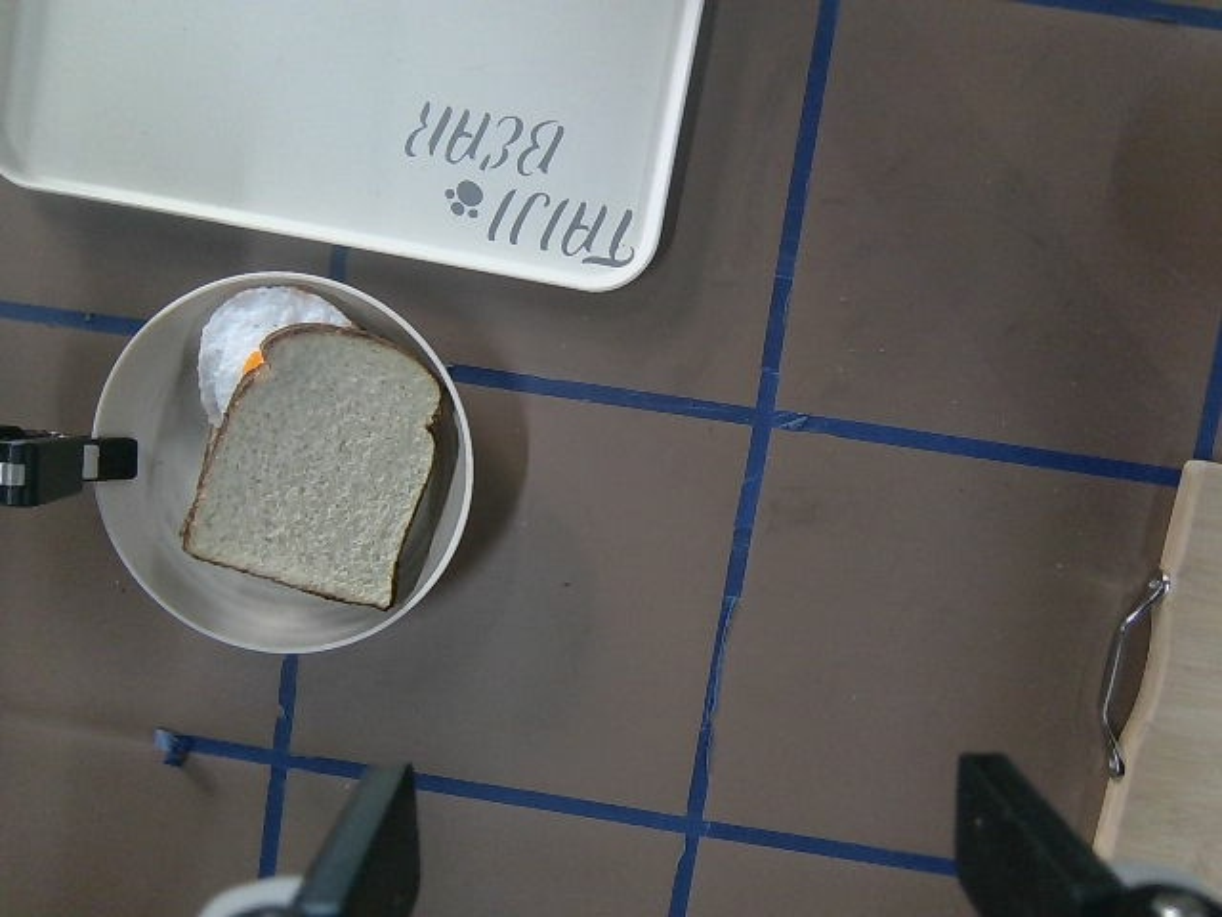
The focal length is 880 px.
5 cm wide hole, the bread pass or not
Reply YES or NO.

NO

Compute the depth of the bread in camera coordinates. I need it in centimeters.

45.9

